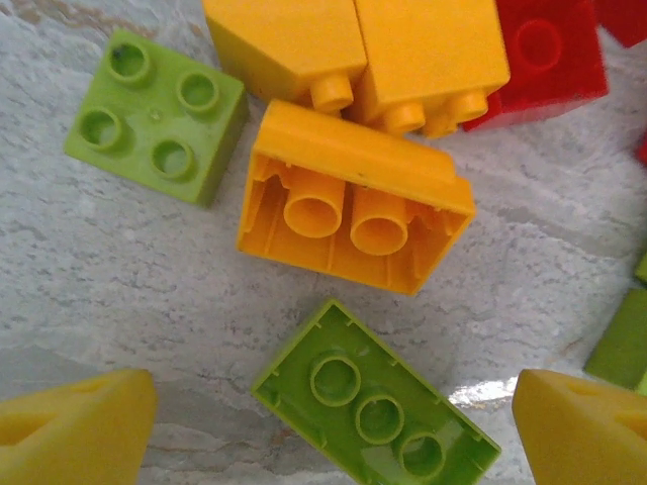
Looking at the image, is the red plastic brick seen at (551, 39) situated on the gripper's left or right?
1: left
2: right
2: right

Please report the distance between the fingertips and the lime green plastic brick seen at (160, 120).
1: 52 mm
2: 74 mm
2: 74 mm

From the tips of the fingers, how far forward along the approach axis is the red plastic brick seen at (551, 39)?
1: 66 mm
2: 45 mm
3: 31 mm
2: 45 mm

